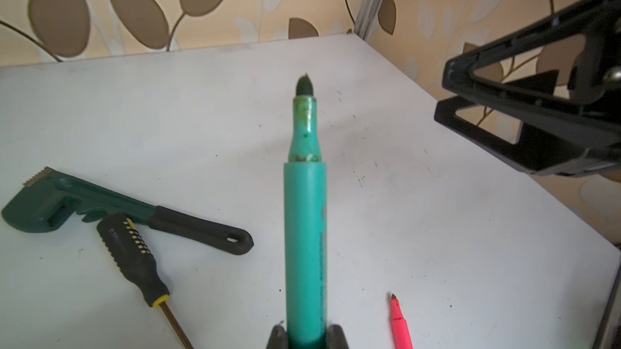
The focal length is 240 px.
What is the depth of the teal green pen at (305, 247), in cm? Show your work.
Physical size ≈ 1.3 cm
Opposite edges: (285, 247), (325, 247)
Size in the image = 325 - 285 = 40 px
Depth = focal length × physical size / size in the image = 240 × 1.3 / 40 = 7.8 cm
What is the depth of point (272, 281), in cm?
25.4
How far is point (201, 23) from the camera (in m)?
0.464
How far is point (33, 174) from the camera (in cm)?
26.1
